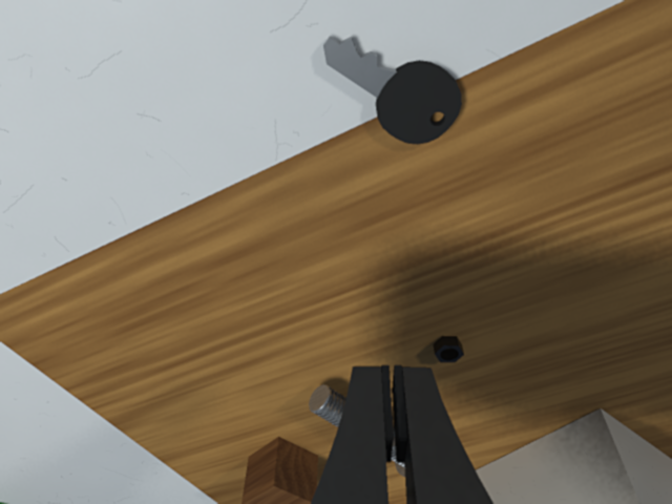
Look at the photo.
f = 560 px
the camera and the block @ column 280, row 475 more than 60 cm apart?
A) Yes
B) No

B

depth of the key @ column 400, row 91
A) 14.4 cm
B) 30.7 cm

A

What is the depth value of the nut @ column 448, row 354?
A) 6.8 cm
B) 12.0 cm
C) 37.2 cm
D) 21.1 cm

D

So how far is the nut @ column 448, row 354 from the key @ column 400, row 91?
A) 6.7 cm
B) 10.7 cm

B

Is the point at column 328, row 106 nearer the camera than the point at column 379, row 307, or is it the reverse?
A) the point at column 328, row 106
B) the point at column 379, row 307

A

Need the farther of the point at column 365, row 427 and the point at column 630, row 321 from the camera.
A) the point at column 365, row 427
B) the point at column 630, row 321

B

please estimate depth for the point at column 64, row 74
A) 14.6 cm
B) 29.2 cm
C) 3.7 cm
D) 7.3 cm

A

